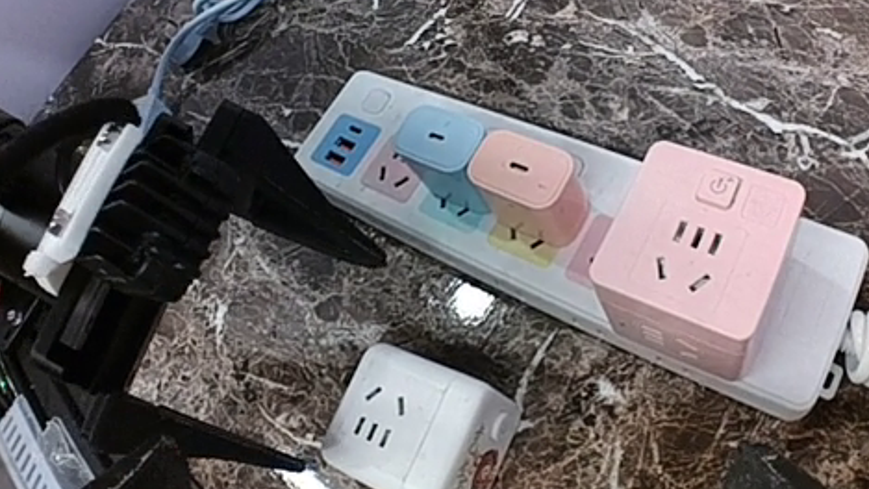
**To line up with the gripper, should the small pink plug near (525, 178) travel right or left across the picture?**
left

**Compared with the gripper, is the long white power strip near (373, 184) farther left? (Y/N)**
Y

